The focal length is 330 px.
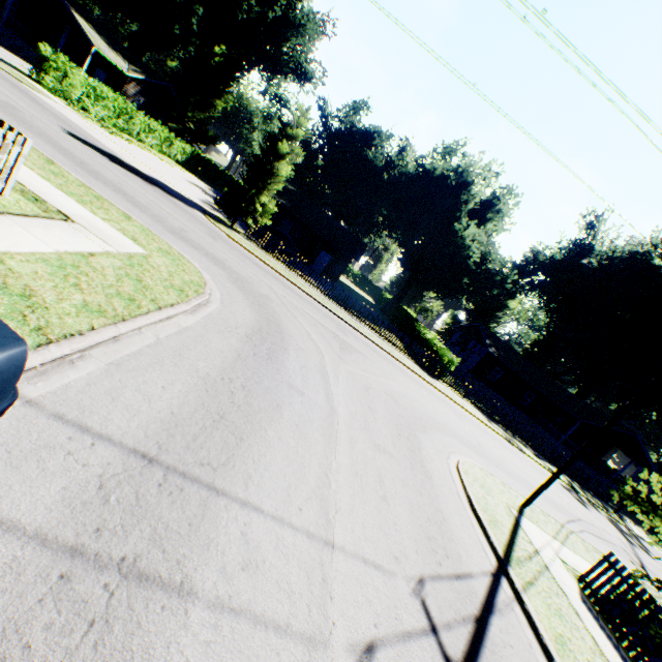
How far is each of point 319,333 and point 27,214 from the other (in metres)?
9.41

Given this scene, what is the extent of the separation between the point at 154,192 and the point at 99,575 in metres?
17.7

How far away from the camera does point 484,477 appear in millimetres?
11328

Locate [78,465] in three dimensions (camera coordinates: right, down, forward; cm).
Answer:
(-251, 134, 329)

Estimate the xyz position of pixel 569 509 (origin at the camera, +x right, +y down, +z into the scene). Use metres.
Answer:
(11.69, 8.75, 16.23)

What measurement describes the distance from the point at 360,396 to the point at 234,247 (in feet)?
37.9

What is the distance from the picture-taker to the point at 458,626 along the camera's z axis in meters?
4.77

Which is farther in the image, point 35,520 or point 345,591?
point 345,591

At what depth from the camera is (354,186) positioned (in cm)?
5731

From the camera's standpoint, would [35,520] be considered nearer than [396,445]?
Yes

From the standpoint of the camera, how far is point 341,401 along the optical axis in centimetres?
908

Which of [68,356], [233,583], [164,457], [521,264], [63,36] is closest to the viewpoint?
[233,583]

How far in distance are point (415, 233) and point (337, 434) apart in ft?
117

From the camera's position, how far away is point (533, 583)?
7.08m

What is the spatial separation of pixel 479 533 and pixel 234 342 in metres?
7.31

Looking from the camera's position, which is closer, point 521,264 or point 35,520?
point 35,520

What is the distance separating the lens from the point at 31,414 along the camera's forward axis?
3.43 meters

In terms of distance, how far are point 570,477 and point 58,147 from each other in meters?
36.8

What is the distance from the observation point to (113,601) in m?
2.60

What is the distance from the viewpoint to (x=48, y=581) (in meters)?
2.46

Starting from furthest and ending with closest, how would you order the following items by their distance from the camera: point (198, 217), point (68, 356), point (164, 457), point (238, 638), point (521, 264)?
point (521, 264), point (198, 217), point (68, 356), point (164, 457), point (238, 638)

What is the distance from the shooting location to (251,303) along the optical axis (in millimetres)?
11312

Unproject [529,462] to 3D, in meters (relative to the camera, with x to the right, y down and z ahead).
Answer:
(12.02, 8.01, 20.09)
